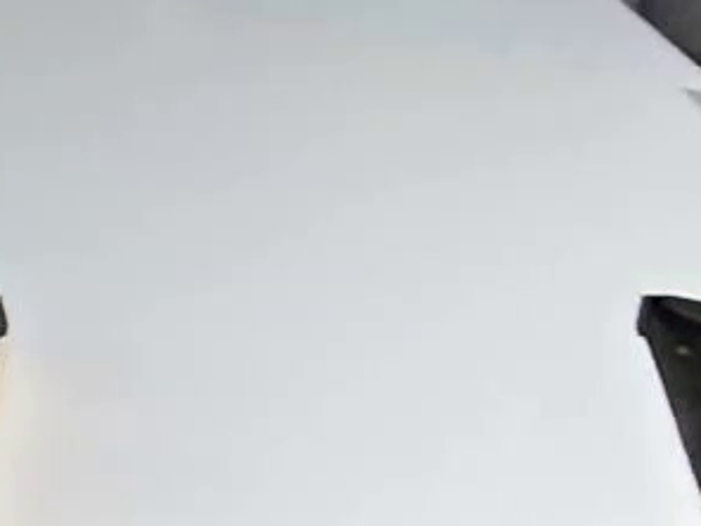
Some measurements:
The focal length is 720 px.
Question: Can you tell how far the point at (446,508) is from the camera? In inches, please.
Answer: It's roughly 9in from the lens.

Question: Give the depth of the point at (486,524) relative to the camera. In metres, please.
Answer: Maybe 0.22m.

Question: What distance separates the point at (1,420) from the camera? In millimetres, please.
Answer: Roughly 227mm from the viewpoint.

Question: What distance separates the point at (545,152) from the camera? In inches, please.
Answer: The point at (545,152) sits about 17in away.

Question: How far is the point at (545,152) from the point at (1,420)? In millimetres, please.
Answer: I get 333mm.

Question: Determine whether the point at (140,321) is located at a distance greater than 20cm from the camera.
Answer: Yes

